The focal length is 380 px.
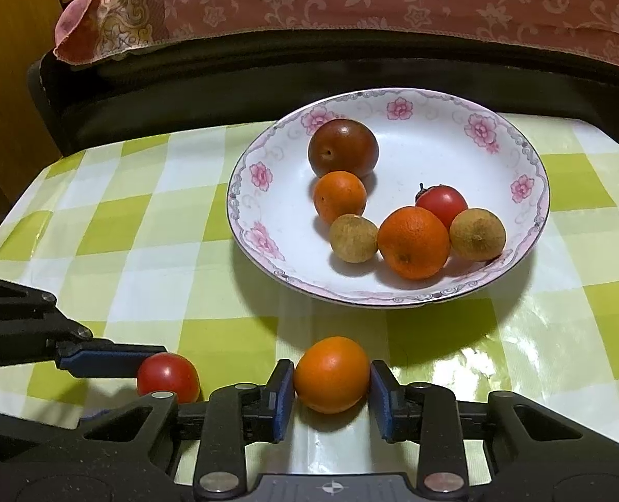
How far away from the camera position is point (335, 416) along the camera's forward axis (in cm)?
15.5

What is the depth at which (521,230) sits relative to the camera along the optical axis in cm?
16.6

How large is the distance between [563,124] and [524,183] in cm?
11.7

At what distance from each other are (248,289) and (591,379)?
0.602 feet

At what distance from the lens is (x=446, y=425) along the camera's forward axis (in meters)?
0.07

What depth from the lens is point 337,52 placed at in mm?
269

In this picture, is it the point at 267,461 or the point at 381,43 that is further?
the point at 381,43

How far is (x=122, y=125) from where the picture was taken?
1.098 feet

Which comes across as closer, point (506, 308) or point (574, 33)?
point (506, 308)

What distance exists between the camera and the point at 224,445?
0.218 ft

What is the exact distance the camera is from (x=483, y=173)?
21.6 centimetres

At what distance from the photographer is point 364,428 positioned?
5.84 inches

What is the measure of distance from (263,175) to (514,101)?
202mm

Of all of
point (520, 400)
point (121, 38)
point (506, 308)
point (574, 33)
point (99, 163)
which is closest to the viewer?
point (520, 400)

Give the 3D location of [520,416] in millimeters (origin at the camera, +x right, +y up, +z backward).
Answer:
(49, -38, -73)

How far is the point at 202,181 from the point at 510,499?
0.27 metres

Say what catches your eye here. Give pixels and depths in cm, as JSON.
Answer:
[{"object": "dark plum", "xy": [342, 147], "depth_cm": 21.1}]

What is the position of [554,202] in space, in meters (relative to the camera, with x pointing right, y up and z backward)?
(0.153, 0.033, -0.205)
